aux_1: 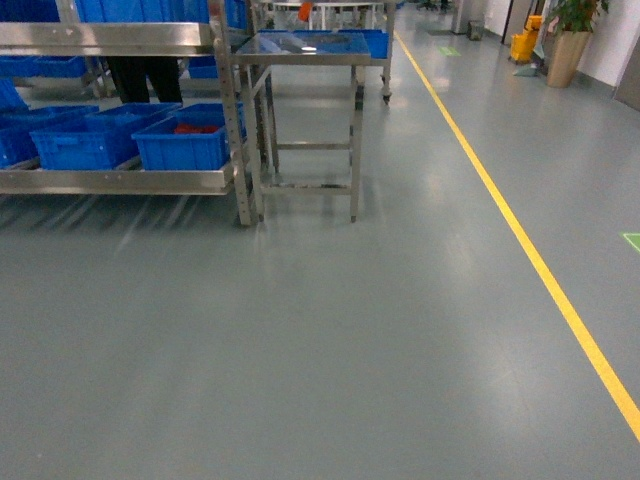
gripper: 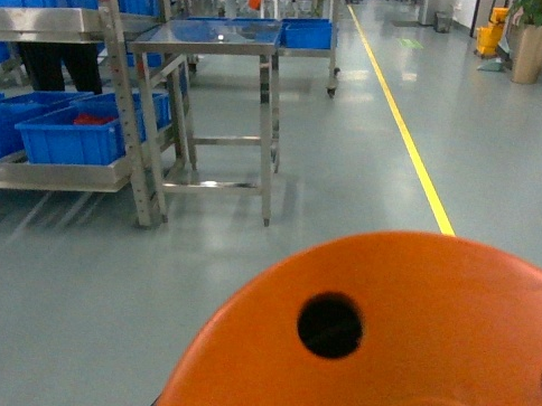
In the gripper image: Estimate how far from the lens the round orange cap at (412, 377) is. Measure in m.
0.07 m

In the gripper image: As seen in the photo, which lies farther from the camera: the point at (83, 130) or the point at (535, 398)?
the point at (83, 130)

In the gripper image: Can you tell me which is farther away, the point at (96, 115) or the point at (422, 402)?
the point at (96, 115)

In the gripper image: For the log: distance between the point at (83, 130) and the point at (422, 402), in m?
1.83 m

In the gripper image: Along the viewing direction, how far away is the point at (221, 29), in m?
2.00 m

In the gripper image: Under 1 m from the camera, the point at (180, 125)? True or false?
false

